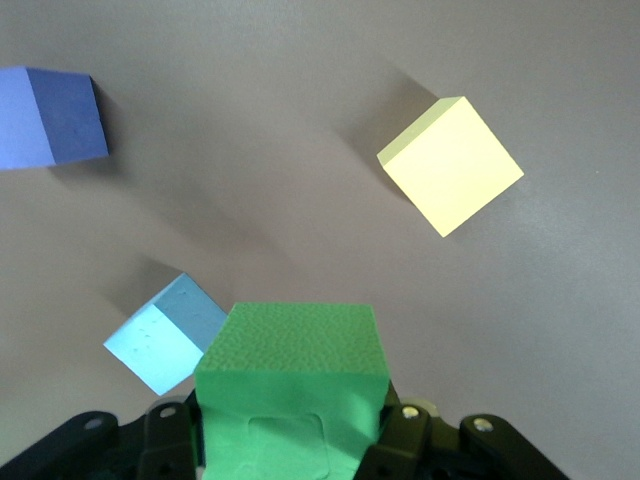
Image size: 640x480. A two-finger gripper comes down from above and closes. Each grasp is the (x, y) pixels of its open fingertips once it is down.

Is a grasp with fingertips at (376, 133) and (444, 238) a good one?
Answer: Yes

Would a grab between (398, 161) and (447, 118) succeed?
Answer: No

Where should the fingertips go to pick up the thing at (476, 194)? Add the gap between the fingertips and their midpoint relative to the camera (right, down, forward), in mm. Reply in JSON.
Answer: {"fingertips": [[394, 203], [493, 121]], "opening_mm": 82, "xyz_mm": [80, -54, 260]}

